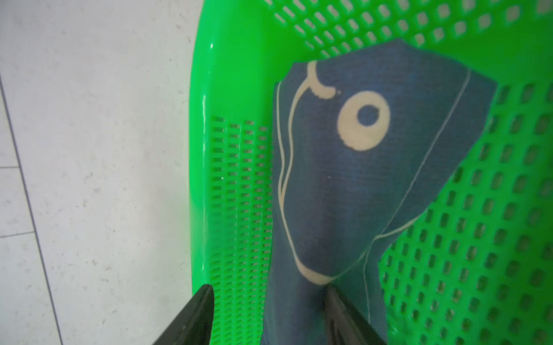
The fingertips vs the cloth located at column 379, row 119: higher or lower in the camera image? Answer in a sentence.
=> In the camera image, the fingertips appear lower than the cloth located at column 379, row 119.
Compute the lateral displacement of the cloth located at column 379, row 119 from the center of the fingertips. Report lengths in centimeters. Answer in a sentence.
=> Seen from the wrist camera, the cloth is offset from the fingertips by 3.3 cm to the right.
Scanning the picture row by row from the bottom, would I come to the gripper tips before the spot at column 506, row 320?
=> No.
